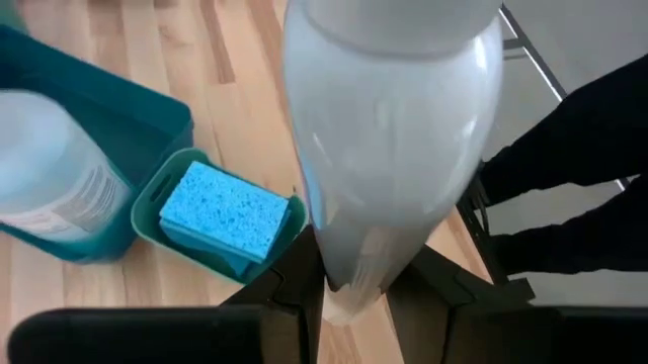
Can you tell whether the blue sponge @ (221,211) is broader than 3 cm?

yes

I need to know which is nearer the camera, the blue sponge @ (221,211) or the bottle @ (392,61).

the bottle

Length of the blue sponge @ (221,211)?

approx. 10.5 cm

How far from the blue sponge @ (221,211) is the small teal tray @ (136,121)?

approx. 19.5 cm

